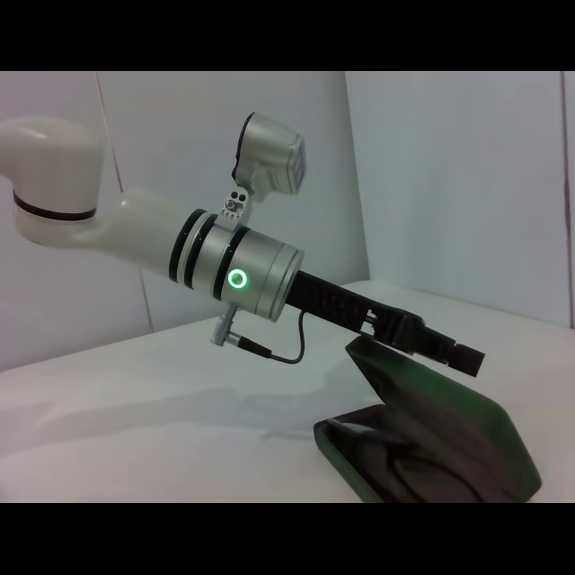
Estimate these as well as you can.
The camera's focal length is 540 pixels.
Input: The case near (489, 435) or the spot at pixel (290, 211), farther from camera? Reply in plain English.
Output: The farther one is the spot at pixel (290, 211).
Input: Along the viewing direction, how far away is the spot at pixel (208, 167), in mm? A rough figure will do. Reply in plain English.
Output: The spot at pixel (208, 167) sits about 809 mm away.
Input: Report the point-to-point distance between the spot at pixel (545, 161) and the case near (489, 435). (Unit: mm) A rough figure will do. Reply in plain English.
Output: Looks like 360 mm.
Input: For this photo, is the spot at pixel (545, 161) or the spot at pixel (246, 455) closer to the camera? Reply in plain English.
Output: the spot at pixel (246, 455)
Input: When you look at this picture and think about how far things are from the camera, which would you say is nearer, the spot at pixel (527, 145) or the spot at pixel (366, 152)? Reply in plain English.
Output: The spot at pixel (527, 145) sits closer.
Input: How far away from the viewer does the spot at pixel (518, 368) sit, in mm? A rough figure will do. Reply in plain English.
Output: Its depth is about 535 mm.
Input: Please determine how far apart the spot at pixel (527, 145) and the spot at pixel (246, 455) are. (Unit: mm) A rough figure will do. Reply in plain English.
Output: 426 mm
